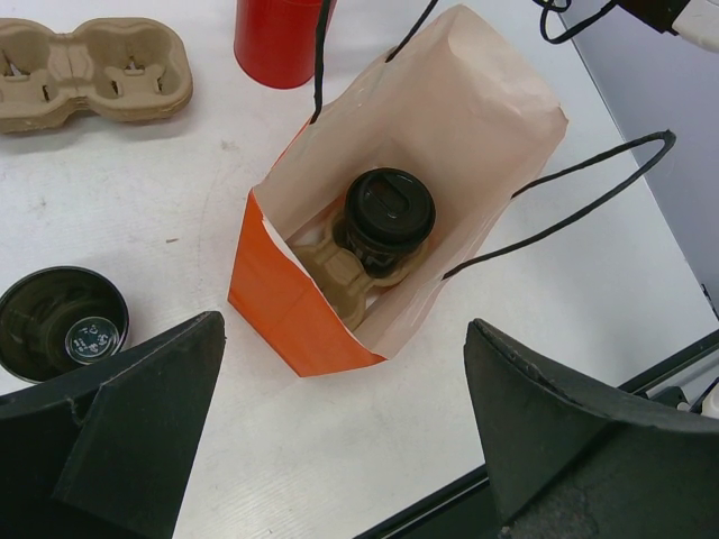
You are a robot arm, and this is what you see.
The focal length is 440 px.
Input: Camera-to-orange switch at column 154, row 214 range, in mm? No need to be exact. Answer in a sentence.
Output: No orange switch in view, so I can't say.
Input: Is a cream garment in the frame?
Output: no
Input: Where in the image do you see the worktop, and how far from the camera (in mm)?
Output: column 169, row 225, 461 mm
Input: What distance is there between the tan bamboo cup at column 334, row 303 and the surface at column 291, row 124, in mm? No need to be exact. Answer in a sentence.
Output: This image doesn't seem to have a tan bamboo cup in it.
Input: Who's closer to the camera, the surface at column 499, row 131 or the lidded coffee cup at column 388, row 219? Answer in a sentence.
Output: That would be the surface at column 499, row 131.
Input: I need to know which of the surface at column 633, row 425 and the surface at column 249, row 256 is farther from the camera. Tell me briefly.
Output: Farther: the surface at column 249, row 256
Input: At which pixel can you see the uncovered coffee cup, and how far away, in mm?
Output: column 62, row 326, 391 mm
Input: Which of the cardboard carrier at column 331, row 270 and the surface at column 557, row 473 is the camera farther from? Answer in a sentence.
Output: I think the cardboard carrier at column 331, row 270.
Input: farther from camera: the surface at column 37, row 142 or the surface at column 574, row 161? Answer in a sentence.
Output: The surface at column 574, row 161 is further away.
